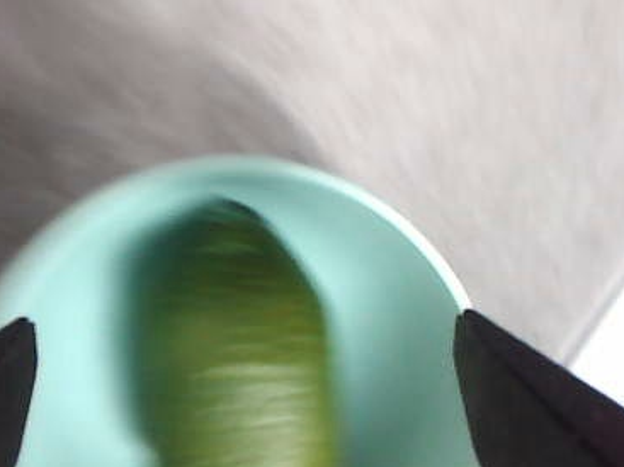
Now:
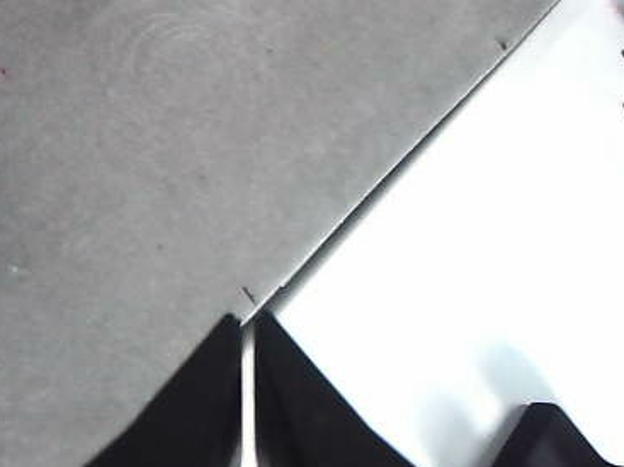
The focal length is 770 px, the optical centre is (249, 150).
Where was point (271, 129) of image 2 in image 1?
hidden
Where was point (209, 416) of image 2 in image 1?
on the gripper
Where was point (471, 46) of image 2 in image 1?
out of view
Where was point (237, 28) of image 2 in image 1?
hidden
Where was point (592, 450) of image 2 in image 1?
out of view
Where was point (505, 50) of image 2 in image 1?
out of view
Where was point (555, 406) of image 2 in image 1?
out of view
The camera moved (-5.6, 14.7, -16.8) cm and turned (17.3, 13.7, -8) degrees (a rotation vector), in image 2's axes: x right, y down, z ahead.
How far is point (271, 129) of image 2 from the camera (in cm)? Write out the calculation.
In image 1: hidden, so can't triangulate
Depth by eye ≈ 36.4 cm
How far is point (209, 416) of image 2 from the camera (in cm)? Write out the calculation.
In image 1: it moves with the camera, so can't triangulate
Depth by eye ≈ 8.8 cm
